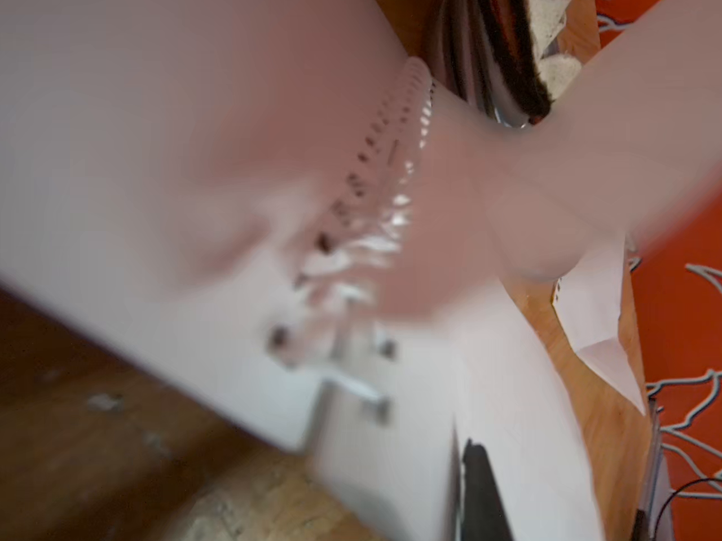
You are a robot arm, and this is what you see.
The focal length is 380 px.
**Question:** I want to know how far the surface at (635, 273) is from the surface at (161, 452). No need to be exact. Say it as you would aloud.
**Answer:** Sixty-six centimetres

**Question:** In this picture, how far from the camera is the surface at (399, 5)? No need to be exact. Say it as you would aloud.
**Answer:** Sixteen centimetres

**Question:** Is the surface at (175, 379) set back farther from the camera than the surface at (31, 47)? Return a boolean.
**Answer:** True

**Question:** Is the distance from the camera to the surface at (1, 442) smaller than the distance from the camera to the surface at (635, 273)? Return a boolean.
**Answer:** True

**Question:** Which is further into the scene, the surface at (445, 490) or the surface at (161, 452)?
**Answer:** The surface at (445, 490)

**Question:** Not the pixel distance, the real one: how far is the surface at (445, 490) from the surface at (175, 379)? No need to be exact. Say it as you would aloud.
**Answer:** Ten centimetres

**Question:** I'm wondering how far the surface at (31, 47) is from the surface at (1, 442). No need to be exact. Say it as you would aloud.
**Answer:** Seven centimetres

